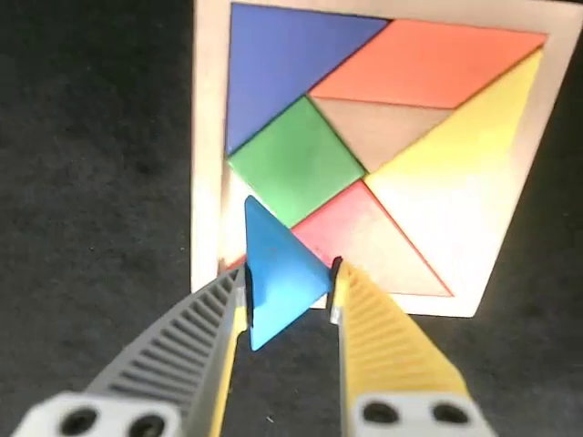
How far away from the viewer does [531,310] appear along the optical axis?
0.597 ft

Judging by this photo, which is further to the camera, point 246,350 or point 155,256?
point 246,350

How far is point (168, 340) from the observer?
9.3 centimetres

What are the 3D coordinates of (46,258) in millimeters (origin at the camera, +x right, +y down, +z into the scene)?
(-98, 19, 173)

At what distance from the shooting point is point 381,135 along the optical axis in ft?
0.47

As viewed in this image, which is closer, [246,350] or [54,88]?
[54,88]

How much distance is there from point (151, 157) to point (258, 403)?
0.14 m

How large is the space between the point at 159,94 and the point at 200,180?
0.107 feet

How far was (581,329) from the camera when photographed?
187 millimetres

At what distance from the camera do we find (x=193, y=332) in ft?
0.31

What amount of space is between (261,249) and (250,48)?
2.49 inches

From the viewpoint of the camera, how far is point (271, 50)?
0.13 m

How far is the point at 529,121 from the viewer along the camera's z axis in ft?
0.46

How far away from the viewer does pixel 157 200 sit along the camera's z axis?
160mm

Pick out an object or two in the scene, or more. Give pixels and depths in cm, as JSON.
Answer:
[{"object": "light blue triangle", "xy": [281, 283], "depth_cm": 12.4}, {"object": "large yellow triangle", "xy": [465, 191], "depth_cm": 15.2}, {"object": "dark blue triangle", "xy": [278, 64], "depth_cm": 13.2}, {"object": "red triangle", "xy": [364, 240], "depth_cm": 16.0}, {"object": "orange parallelogram", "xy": [428, 64], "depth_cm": 13.4}, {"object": "wooden tray", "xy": [208, 137], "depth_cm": 14.5}]

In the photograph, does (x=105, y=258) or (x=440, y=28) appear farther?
(x=105, y=258)

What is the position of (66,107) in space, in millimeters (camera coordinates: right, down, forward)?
(-75, -37, 145)

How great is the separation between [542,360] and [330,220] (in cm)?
12.9
